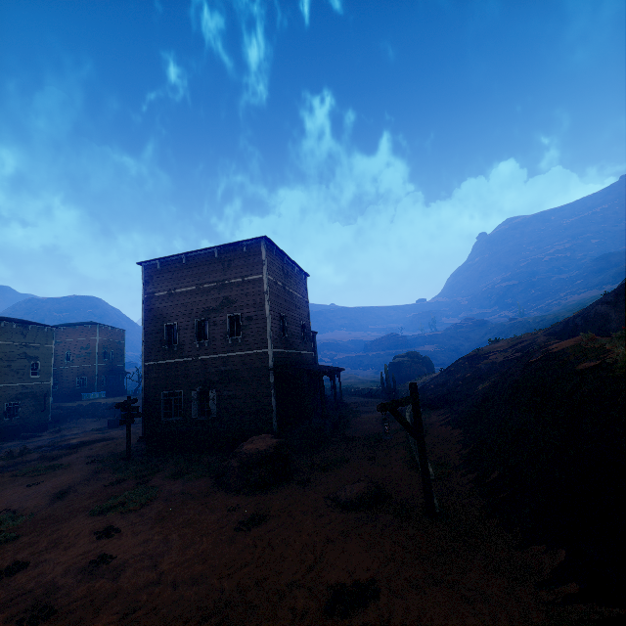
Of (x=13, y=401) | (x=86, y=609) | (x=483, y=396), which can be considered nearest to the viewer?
(x=86, y=609)

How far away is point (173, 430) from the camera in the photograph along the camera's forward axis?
55.6ft

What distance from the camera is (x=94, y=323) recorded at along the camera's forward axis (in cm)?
4759

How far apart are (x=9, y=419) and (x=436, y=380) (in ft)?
131

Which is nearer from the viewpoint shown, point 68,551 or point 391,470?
point 68,551

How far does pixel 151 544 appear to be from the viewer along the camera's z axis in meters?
7.59

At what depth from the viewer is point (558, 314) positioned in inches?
2562

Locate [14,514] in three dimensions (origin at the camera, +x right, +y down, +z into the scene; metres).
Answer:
(-9.79, 6.61, 10.25)

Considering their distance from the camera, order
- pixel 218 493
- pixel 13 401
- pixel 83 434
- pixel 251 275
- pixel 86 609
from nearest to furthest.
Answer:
pixel 86 609 < pixel 218 493 < pixel 251 275 < pixel 83 434 < pixel 13 401

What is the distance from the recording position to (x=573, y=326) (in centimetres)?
2172

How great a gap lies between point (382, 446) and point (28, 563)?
12100 millimetres

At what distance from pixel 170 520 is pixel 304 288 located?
56.8 ft

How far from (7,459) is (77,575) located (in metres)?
19.9

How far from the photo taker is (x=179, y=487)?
11367 millimetres

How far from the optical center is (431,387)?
1052 inches

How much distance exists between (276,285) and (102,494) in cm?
1200

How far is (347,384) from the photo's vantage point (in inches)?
2218

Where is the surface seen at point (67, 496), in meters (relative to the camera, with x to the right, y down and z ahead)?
(-9.17, 6.87, 11.72)

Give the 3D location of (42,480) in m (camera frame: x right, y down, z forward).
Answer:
(-12.46, 7.73, 14.42)

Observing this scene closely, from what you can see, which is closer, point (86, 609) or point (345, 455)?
point (86, 609)

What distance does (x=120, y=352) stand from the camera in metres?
53.4

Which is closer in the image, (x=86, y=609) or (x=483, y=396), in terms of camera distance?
(x=86, y=609)

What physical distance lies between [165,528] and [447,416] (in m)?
13.5
